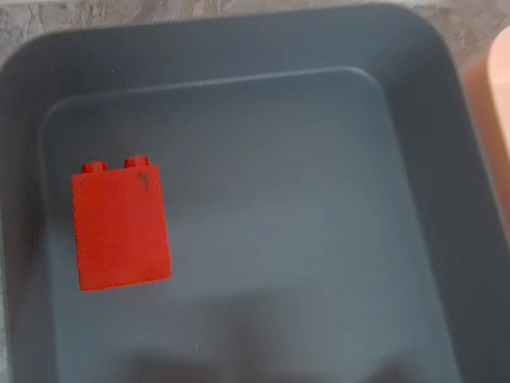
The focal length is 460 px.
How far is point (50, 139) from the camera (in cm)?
19.9
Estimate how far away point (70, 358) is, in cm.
17.9
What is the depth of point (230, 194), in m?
0.205
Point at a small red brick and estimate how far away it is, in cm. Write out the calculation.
Location: (121, 228)
Endpoints: (74, 228), (164, 217)
Size in pixels = sqrt((164 - 74)^2 + (228 - 217)^2) = 91 px
Real size: about 3.1 cm
Depth = focal length * real size / size in pixels = 460 * 3.1 / 91 = 15.7 cm
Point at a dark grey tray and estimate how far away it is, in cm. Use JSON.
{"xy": [443, 140], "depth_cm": 19.9}
